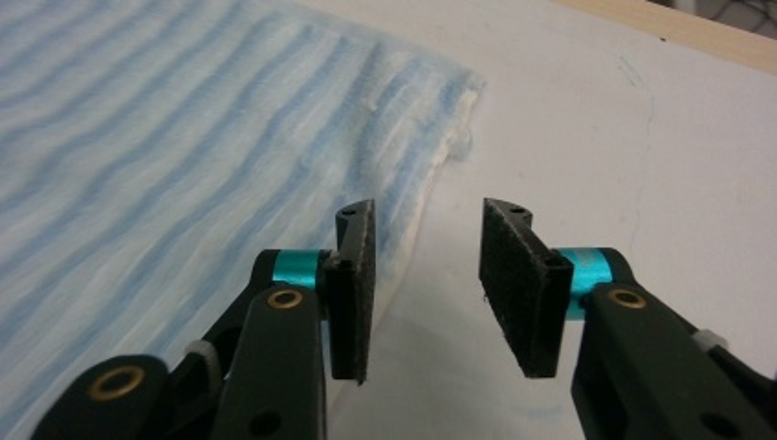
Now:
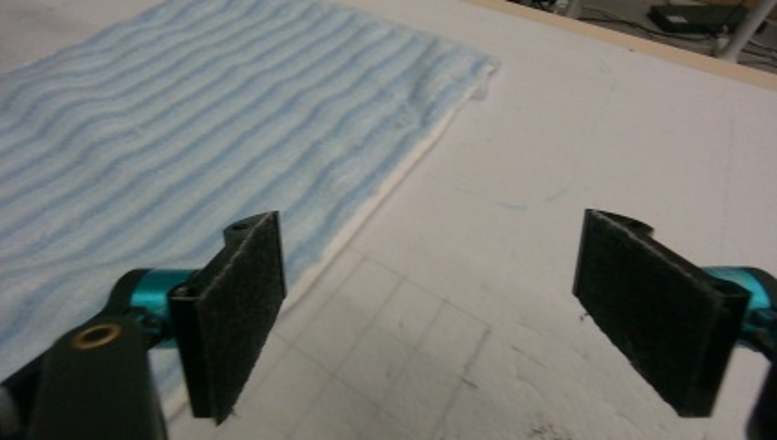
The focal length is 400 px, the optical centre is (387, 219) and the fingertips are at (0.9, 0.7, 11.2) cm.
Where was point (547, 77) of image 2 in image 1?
[557, 105]
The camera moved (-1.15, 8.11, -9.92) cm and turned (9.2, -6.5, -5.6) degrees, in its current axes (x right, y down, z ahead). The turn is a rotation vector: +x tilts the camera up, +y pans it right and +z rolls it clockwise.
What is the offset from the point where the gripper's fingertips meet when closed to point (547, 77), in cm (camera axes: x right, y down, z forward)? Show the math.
In image 1: (557, 105)
Lens distortion: small
Without the rotation = (557, 105) rotated by (-9.2, 6.5, 5.6) degrees = (615, 187)
Disparity in y = 187 − 77 = 110 px
Pixels from centre = 187 − 219 = -32 px
Depth = (focal length × move down − pixels from centre × move ahead) ÷ disparity = (400 × 8.11 − (-32) × (-9.92)) ÷ 110 = (3244 − 317.44) ÷ 110 = 2926.56 ÷ 110 = 26.6 cm
Right of the camera = (x − centre x) × depth ÷ focal length = (547 − 387) × 26.6 ÷ 400 = 10.6 cm
Down from the camera = (y − centre y) × depth ÷ focal length = (77 − 219) × 26.6 ÷ 400 = -9.4 cm
Offset = (right, down, depth) − fingertips = (10.6, -9.4, 26.6) − (0.9, 0.7, 11.2) = (9.7, -10.1, 15.4) cm
Between the fingers? no
